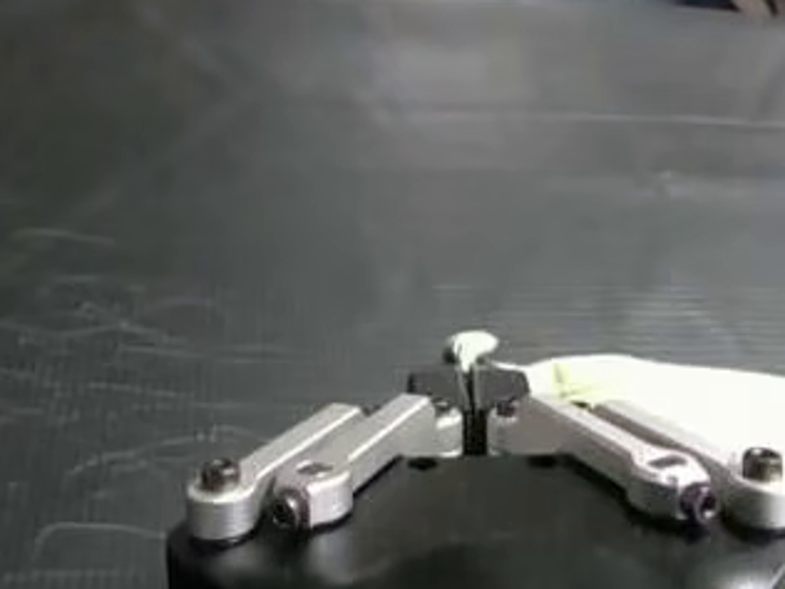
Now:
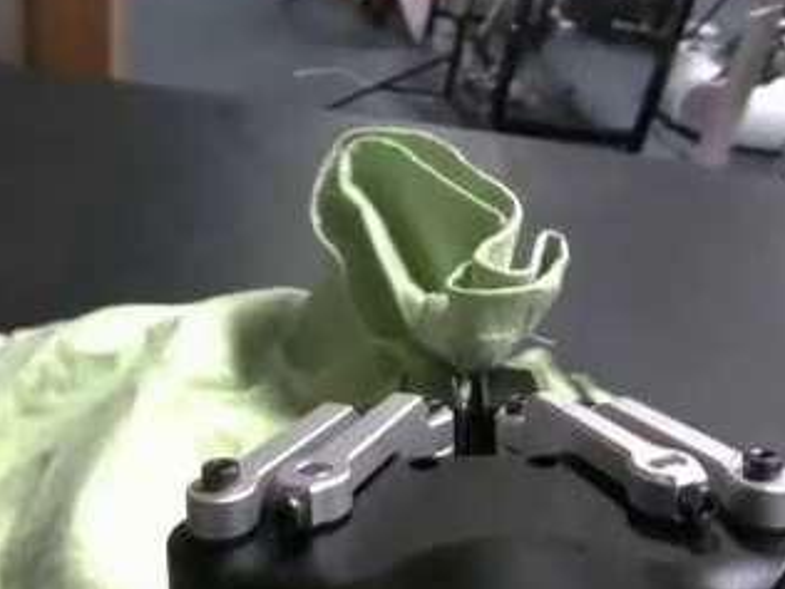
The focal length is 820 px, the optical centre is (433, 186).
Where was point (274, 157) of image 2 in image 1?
[649, 119]
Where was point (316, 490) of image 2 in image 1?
moved
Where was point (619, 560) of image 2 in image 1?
on the gripper
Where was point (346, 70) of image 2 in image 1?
out of view
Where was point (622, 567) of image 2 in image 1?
on the gripper
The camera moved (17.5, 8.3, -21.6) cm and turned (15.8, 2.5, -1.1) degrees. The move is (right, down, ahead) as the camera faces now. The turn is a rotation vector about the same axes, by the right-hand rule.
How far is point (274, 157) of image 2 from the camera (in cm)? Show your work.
In image 1: (649, 119)
Lens distortion: small
With the camera's turn undone = (649, 119) rotated by (-15.8, -2.5, 1.1) degrees = (613, 351)
Disparity in x = 613 − 274 = 339 px
Pixels from centre = 613 − 433 = 180 px
Depth = (focal length × move right − pixels from centre × move ahead) ÷ disparity = (820 × 17.5 − 180 × (-21.6)) ÷ 339 = (14350 − (-3888)) ÷ 339 = 18238 ÷ 339 = 53.8 cm
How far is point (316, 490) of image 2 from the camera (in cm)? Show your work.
In image 1: it moved, so can't triangulate
Depth ≈ 15.5 cm
